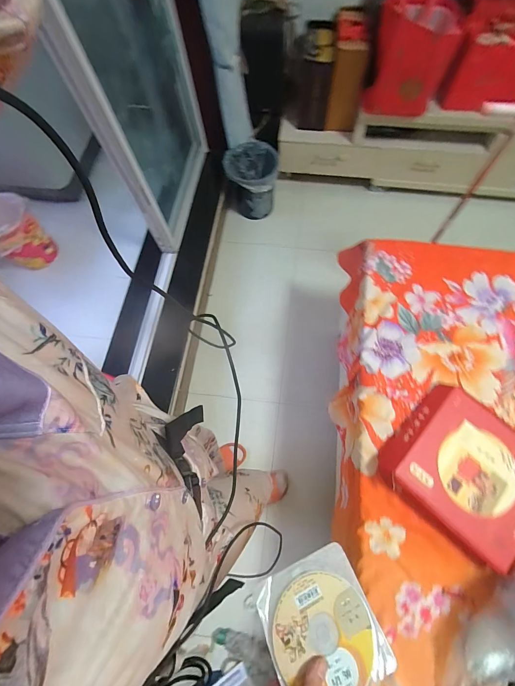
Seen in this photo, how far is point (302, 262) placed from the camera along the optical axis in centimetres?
157.7

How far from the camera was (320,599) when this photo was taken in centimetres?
36.0

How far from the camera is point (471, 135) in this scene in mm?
1384

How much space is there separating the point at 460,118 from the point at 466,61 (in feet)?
0.668

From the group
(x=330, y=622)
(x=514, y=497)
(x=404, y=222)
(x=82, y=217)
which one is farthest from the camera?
(x=404, y=222)

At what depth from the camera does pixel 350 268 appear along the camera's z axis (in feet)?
3.518

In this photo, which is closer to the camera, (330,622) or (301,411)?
(330,622)

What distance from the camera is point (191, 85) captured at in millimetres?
1475

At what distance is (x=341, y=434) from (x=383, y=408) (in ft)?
0.848

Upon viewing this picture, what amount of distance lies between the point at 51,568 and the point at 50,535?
0.027 meters

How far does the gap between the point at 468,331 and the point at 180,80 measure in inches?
63.05

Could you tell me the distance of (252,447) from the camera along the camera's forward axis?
127.0 centimetres

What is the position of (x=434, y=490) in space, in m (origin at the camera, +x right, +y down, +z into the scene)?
(0.376, 0.313, 0.616)

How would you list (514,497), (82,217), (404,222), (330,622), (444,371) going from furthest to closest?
(404,222) > (82,217) > (444,371) > (514,497) > (330,622)

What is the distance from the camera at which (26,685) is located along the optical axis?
0.133 m

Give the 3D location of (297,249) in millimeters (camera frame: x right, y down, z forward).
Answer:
(216, -486, 1583)

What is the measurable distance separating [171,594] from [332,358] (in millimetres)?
1557

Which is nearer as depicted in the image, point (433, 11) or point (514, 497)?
point (514, 497)

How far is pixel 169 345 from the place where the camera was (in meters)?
1.240

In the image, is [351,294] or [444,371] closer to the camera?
[444,371]

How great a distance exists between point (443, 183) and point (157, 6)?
5.072 feet

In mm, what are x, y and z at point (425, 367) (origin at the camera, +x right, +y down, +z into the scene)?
(438, 66, 762)

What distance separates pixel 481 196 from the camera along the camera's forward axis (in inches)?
69.62
